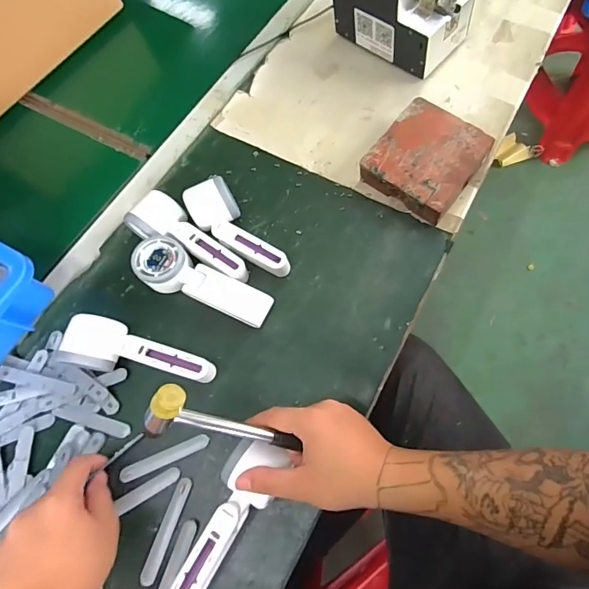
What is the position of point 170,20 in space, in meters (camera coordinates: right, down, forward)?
(-0.236, -0.543, 0.830)

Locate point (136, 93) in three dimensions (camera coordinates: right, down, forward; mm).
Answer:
(-306, -408, 867)

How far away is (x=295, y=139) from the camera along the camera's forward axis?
0.61 metres

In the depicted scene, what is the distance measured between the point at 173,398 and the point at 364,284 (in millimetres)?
258

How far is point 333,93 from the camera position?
0.63m

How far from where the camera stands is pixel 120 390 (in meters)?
0.54

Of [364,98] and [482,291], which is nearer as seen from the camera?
[364,98]

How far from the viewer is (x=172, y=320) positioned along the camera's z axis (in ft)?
1.82

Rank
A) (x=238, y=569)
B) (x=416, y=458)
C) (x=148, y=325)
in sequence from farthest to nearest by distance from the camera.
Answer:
(x=148, y=325), (x=238, y=569), (x=416, y=458)

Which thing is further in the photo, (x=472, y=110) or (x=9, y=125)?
(x=9, y=125)

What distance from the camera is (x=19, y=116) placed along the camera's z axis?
74.2cm

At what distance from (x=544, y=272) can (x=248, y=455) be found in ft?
3.67

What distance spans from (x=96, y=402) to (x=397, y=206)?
43.8 cm

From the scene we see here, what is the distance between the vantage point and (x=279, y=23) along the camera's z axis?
690 mm

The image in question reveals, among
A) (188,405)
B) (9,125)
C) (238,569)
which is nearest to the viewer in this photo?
(238,569)

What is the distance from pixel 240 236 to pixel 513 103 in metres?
0.46

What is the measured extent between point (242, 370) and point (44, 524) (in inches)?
8.42

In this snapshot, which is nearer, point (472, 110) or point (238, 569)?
point (238, 569)

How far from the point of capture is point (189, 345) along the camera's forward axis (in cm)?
53.4

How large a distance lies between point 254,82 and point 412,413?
0.55 m

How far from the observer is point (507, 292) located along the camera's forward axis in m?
1.20

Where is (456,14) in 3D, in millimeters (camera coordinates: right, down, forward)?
(239, -413, 550)

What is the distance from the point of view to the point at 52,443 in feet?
1.73
